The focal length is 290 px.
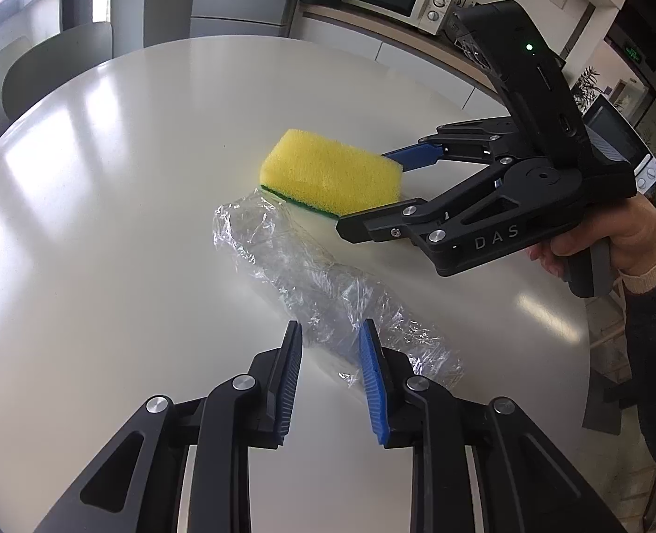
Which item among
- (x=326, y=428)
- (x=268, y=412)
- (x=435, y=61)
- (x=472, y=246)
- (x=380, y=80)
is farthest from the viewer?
(x=435, y=61)

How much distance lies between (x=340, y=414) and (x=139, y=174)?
219 millimetres

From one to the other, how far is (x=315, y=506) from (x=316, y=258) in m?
0.13

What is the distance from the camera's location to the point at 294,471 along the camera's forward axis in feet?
0.37

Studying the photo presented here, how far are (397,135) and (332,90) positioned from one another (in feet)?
0.38

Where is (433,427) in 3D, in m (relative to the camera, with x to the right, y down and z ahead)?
(0.028, 0.043, 0.065)

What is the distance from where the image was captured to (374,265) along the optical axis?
18.7cm

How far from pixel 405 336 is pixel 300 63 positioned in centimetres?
41.8

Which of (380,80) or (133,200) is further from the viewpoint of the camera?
(380,80)

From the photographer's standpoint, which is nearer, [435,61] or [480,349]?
[480,349]

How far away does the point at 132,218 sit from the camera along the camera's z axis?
16.3cm

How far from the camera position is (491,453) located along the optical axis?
2.26 inches

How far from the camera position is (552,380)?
0.17m

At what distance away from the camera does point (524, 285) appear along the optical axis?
21.8cm

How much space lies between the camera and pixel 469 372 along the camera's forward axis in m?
0.16

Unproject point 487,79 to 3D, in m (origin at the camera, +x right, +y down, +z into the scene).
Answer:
(0.581, -0.676, 0.767)

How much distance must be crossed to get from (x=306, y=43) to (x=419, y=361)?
22.72 inches

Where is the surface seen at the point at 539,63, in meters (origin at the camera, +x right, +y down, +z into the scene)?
(0.084, -0.080, 0.069)

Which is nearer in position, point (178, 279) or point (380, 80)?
point (178, 279)

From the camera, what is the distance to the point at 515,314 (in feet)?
0.65

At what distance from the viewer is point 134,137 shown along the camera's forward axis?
0.20 meters

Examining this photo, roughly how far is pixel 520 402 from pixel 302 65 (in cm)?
48.7

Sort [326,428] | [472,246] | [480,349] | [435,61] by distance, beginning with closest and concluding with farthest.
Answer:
[472,246] → [326,428] → [480,349] → [435,61]
